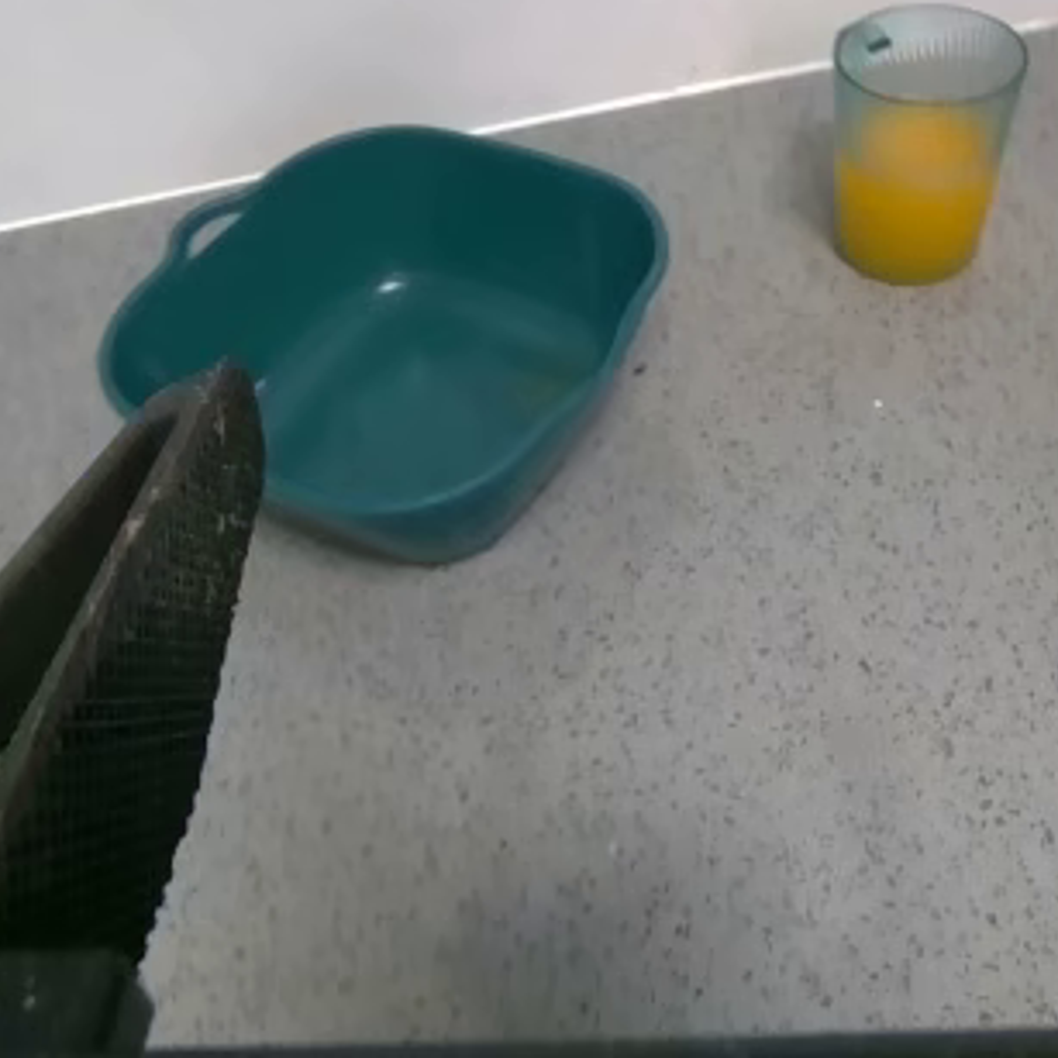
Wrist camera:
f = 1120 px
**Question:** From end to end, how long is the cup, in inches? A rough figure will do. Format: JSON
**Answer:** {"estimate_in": 5}

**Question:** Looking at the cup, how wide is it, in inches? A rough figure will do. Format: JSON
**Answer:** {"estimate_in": 3}

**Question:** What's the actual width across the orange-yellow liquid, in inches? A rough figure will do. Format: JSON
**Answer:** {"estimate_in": 3}

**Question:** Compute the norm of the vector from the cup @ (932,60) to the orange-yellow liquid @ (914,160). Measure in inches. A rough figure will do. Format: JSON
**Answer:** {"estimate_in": 3}

